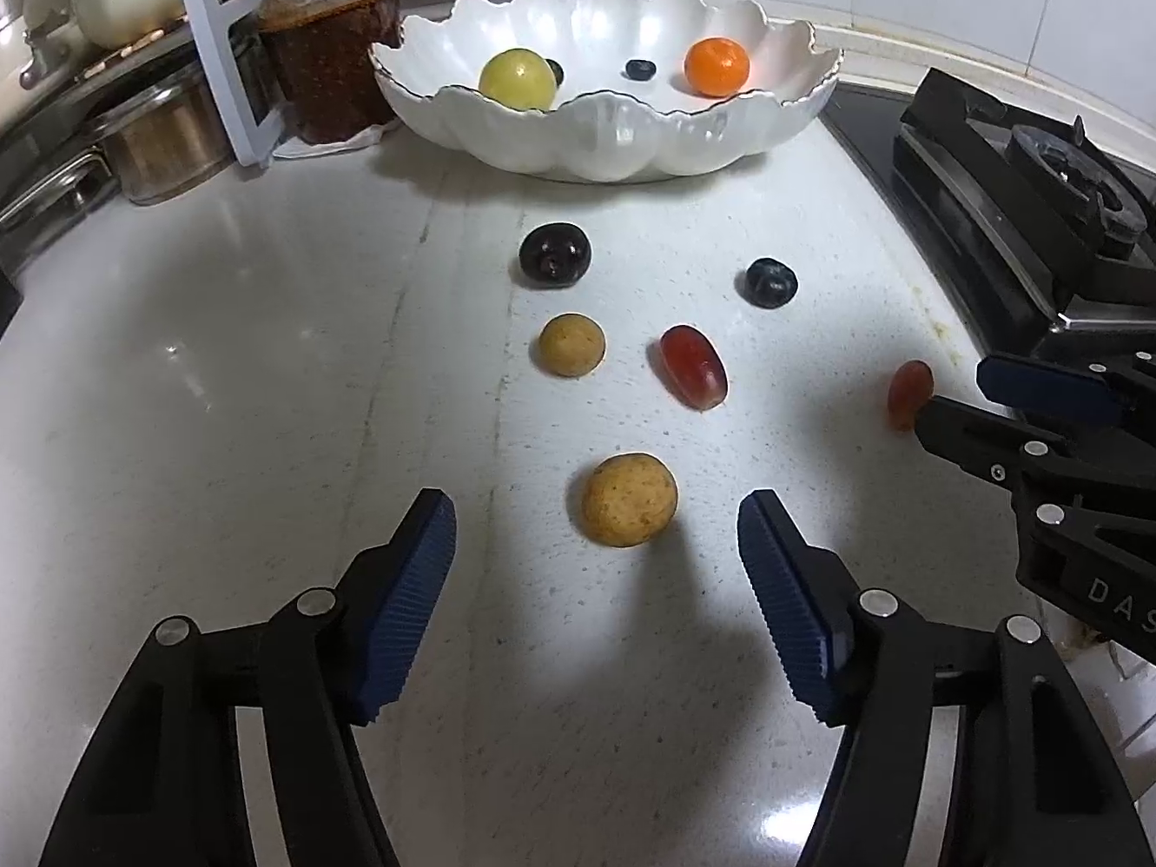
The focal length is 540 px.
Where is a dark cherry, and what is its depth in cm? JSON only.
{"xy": [554, 254], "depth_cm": 20.6}
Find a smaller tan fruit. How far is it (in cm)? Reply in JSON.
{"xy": [571, 344], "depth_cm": 17.8}
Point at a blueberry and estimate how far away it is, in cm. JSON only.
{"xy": [770, 283], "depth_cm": 20.5}
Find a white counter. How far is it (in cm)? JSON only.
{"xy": [254, 396], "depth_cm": 18.6}
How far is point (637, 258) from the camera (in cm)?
23.1
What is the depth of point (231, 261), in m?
0.245
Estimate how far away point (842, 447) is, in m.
0.169
